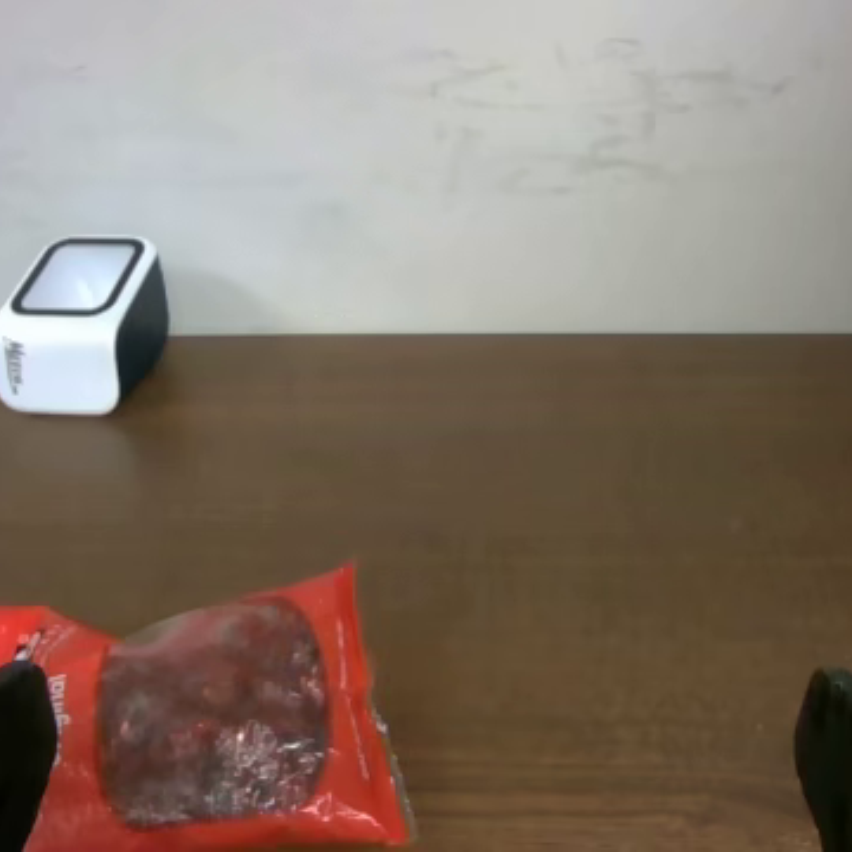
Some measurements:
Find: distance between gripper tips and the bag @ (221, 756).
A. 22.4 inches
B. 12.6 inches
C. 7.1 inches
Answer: C
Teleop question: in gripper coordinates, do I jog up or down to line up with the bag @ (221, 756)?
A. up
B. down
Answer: B
